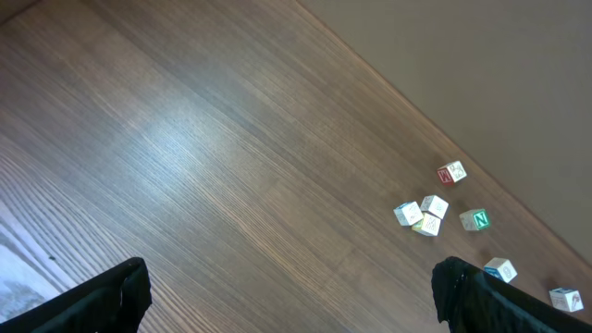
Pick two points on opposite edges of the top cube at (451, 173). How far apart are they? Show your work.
Real size ≈ 4.1 cm
Opposite edges: (440, 179), (462, 168)
Apparent size = √((462 - 440)² + (179 - 168)²) = 25 px
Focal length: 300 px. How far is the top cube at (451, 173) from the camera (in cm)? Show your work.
Distance = focal length × real size / apparent size = 300 × 4.1 / 25 = 49.2 cm
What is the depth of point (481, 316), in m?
0.077
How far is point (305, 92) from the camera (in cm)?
53.4
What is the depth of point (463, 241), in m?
0.534
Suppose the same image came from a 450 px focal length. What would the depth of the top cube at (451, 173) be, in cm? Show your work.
Distance = focal length × real size / apparent size = 450 × 4.1 / 25 = 73.8 cm
